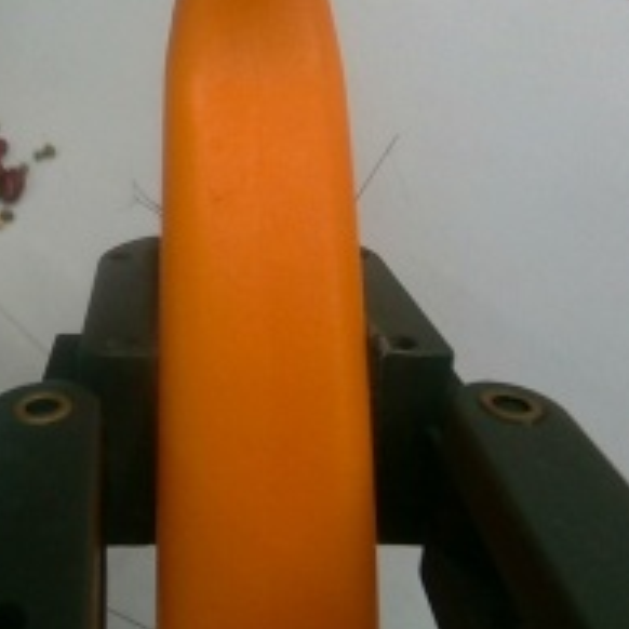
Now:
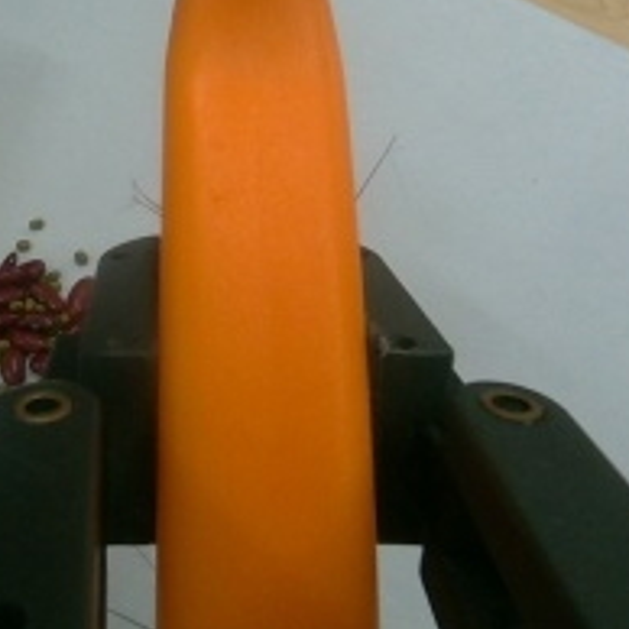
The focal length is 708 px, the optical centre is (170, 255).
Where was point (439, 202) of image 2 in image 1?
hidden
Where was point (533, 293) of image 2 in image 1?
[396, 133]
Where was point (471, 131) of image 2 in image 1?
[348, 7]
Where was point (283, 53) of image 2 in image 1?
moved
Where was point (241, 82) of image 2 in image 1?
moved
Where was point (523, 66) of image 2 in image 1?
out of view
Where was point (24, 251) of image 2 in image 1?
out of view
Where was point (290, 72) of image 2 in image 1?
moved
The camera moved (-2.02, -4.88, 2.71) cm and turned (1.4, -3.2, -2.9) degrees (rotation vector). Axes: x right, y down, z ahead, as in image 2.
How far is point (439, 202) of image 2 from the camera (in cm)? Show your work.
Same point in image 1: hidden, so can't triangulate
Estimated depth: about 26.7 cm
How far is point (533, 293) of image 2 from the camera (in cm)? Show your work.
Same point in image 1: (396, 133)
Lens distortion: small
Corrected for the turn = (396, 133) rotated by (-1.4, 3.2, 2.9) degrees = (445, 161)
Parallax in y = 161 - 293 = -132 px
Pixels from centre = 161 - 255 = -94 px
Depth = (focal length * move down - pixels from centre * move ahead) / parallax = (708 * (-4.88) - (-94) * 2.71) / (-132) = (-3455.04 - (-254.74)) / (-132) = -3200.3 / (-132) = 24.2 cm
